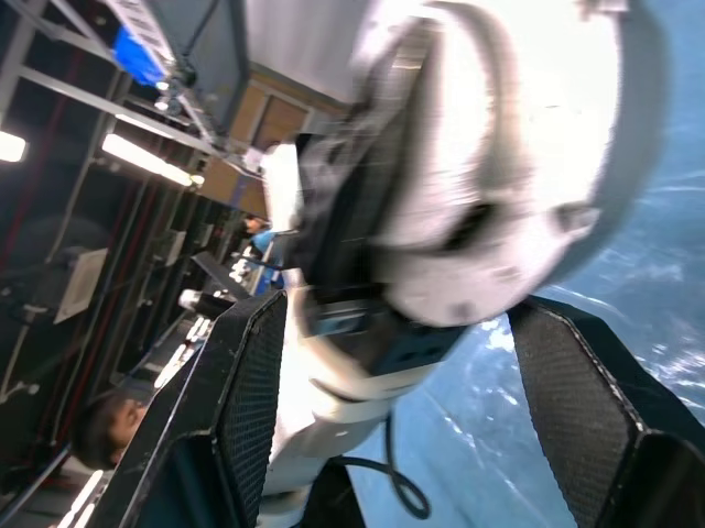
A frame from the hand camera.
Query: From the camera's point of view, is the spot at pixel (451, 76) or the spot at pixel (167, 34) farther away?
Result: That's the spot at pixel (167, 34).
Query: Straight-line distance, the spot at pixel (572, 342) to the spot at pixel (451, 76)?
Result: About 50 millimetres.
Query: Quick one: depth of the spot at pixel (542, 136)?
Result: It's about 71 millimetres away.
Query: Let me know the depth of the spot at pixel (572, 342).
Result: Maybe 74 millimetres.
